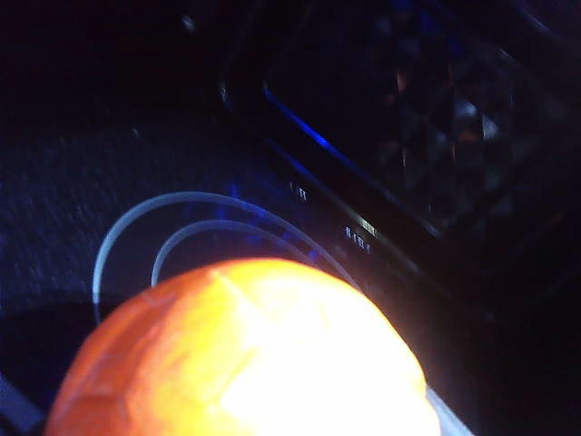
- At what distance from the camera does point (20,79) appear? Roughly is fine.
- 19 centimetres
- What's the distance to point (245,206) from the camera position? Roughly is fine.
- 25 centimetres
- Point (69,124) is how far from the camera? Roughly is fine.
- 20 centimetres
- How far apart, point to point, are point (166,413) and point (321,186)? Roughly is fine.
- 26 centimetres
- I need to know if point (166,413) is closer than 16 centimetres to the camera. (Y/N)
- Y
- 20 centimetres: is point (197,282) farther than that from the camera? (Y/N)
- N
